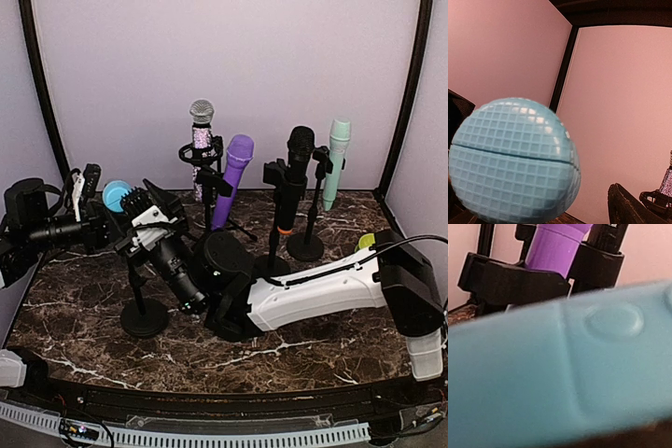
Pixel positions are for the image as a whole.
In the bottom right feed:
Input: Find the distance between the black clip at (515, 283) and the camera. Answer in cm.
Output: 20.5
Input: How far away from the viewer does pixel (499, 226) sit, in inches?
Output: 35.9
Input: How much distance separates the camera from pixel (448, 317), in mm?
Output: 819
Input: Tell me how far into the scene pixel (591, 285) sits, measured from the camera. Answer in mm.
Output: 338
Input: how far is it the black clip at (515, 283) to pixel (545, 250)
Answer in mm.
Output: 43
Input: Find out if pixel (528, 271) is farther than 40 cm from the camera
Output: no
